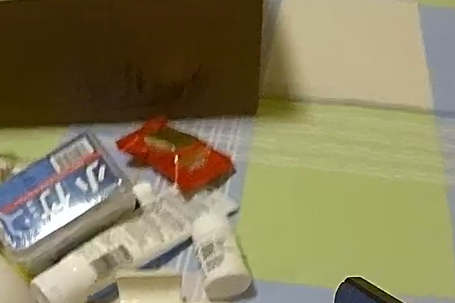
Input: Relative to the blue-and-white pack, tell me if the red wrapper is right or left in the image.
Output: right
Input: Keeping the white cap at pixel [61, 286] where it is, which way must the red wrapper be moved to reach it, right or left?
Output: left
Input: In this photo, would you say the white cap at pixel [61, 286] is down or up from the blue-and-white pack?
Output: down
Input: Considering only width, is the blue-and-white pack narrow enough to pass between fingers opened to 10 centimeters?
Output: yes
